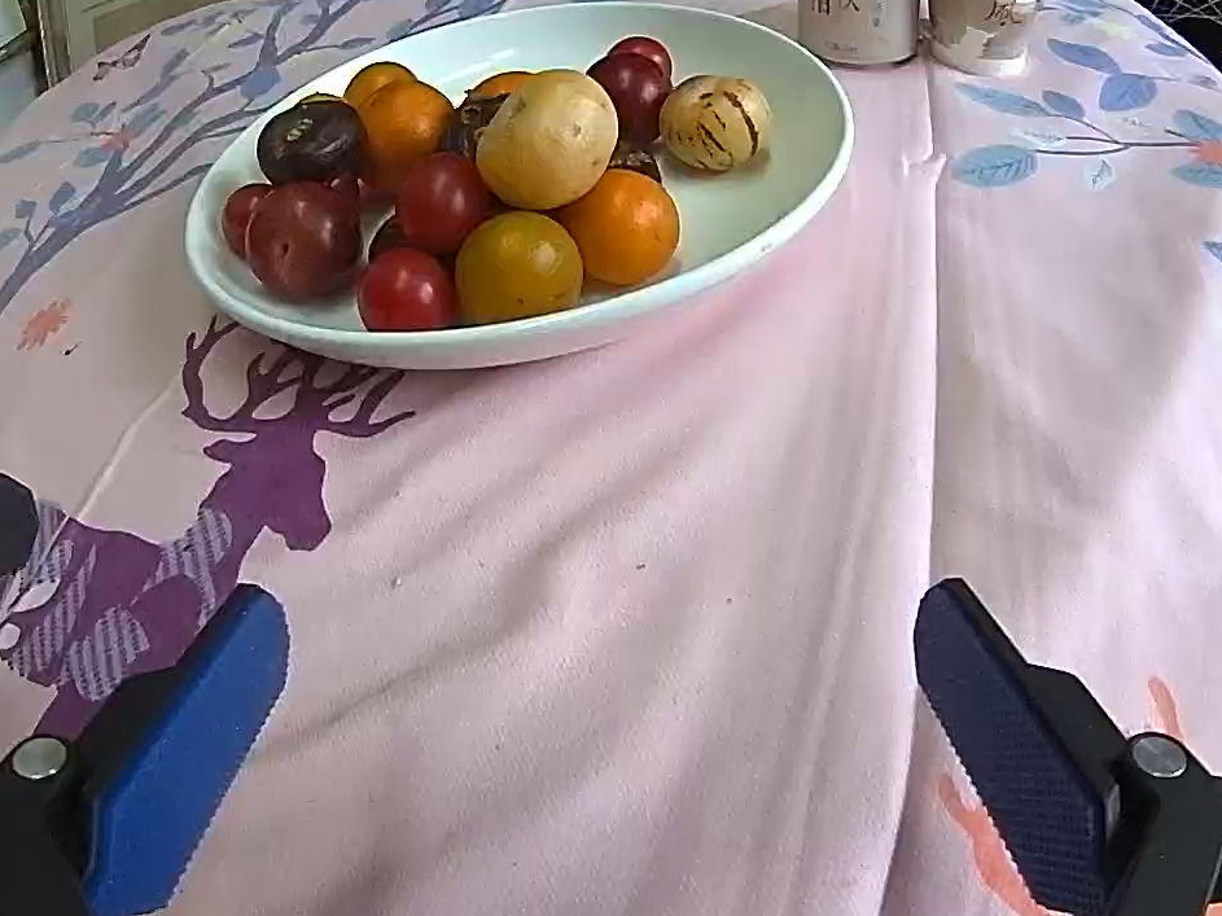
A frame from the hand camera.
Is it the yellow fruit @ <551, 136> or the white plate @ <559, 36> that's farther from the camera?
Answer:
white plate
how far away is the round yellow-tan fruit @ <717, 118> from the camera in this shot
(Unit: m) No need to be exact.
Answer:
0.27
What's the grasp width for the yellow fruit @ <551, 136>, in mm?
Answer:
35
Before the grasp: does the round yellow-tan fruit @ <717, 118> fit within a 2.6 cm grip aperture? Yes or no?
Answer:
No.
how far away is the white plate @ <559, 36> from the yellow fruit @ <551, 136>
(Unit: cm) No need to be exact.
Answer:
19
